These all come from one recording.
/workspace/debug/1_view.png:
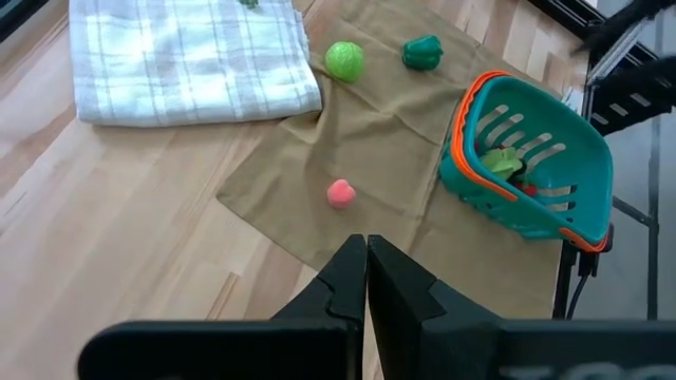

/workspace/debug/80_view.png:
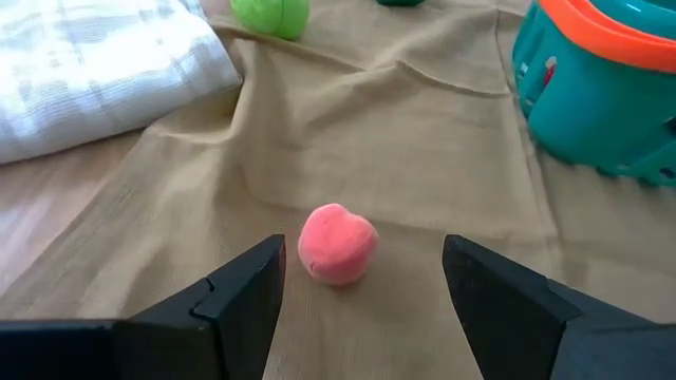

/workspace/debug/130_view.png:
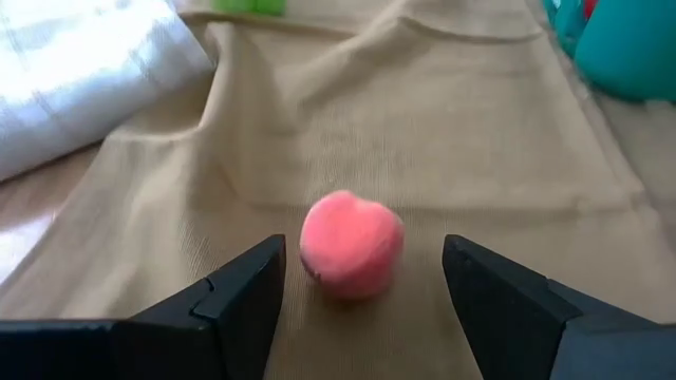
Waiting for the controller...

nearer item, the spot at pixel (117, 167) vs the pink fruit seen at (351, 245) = The pink fruit seen at (351, 245)
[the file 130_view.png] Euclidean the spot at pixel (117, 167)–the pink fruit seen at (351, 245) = 10 centimetres
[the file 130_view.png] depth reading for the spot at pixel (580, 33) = 17 centimetres
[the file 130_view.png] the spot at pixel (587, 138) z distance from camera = 15 centimetres
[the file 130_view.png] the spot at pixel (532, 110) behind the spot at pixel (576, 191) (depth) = 3 centimetres
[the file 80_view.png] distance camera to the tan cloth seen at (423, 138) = 21 centimetres
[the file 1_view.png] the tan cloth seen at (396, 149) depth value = 46 centimetres
